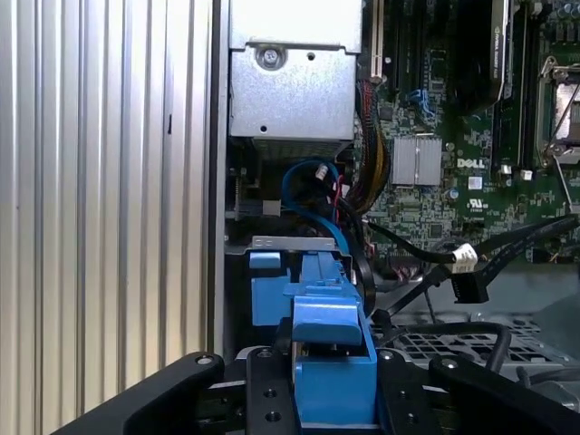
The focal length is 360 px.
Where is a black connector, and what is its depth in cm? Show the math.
Position in the image: (469, 290)
Opposite edges: (454, 291), (485, 284)
Apparent size = sqrt((485 - 454)^2 + (291 - 284)^2) = 32 px
True size: about 1.4 cm
Distance = focal length * true size / apparent size = 360 * 1.4 / 32 = 15.7 cm
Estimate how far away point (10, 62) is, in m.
0.330
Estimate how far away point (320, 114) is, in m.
0.179
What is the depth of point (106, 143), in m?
0.337
